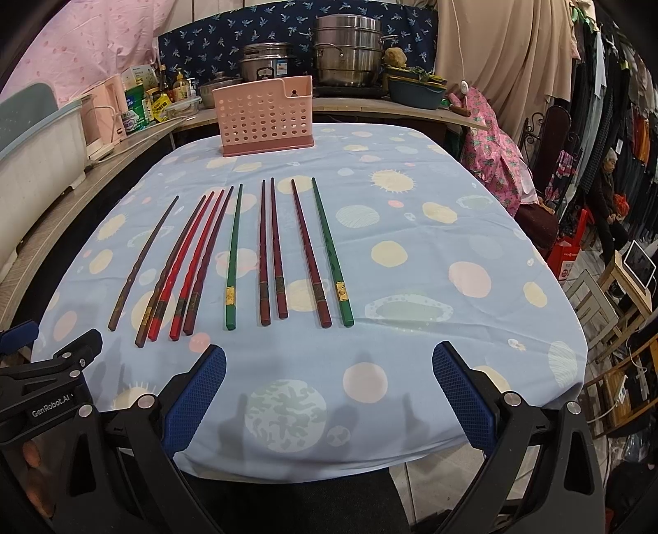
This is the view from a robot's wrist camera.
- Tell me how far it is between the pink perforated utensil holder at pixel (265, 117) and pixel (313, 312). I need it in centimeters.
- around 39 centimeters
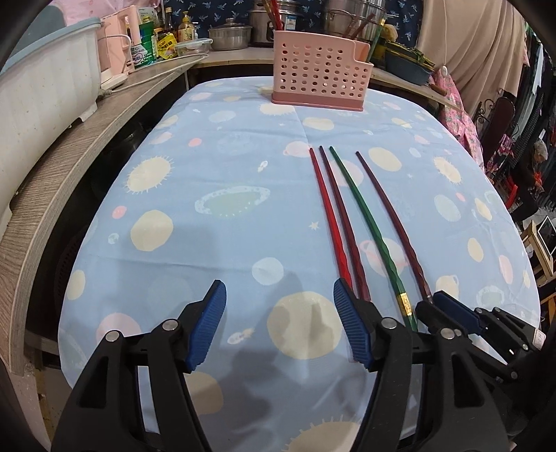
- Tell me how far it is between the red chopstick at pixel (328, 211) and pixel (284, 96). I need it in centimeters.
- around 27 centimeters
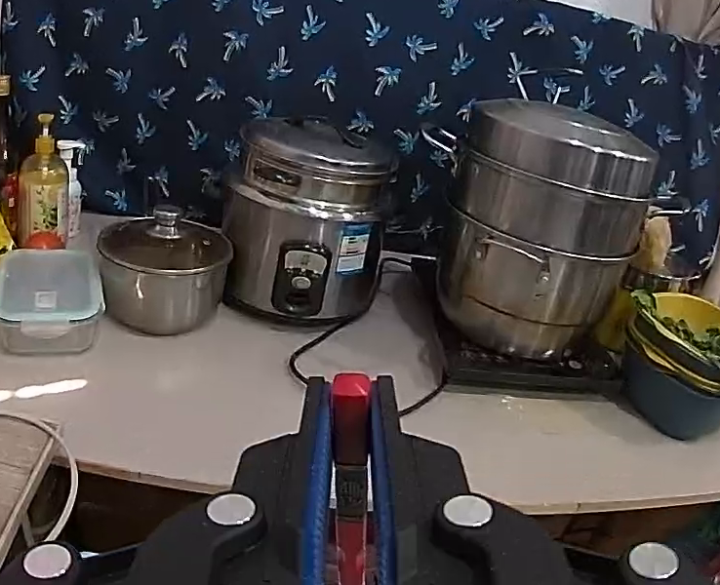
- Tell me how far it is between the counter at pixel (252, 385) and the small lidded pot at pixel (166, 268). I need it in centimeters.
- around 18 centimeters
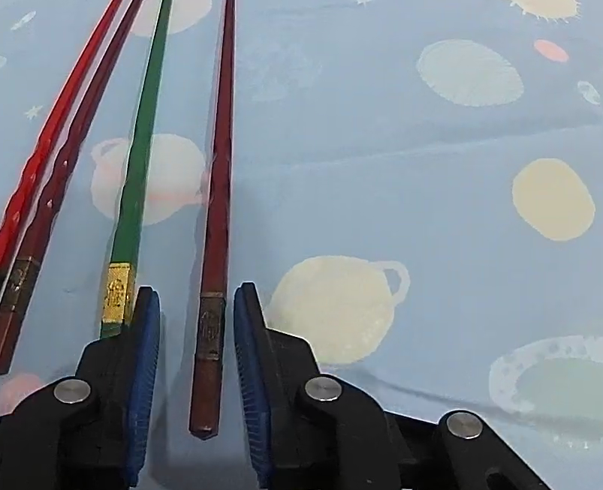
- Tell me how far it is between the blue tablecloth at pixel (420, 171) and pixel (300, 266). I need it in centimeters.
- around 5 centimeters
